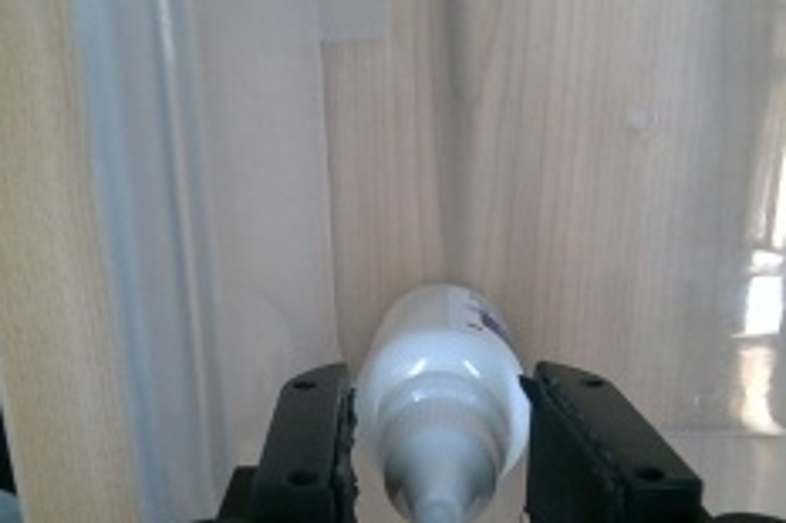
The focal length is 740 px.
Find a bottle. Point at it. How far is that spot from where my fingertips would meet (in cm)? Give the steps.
Where the fingertips would meet: pixel (437, 413), depth ≈ 11.2 cm
Bottle: pixel (443, 406), depth ≈ 9.5 cm
Forward = object depth - fingertip depth = 9.5 - 11.2 = -1.7 cm
Right of the fingertips ≈ -0.1 cm
Down from the fingertips ≈ -0.2 cm
Distance = sqrt(forward^2 + right^2 + down^2) = sqrt((-1.7)^2 + (-0.1)^2 + (-0.2)^2) = 1.7 cm
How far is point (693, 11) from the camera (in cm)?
15.2
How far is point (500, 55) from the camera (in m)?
0.16
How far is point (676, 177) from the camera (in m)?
0.16
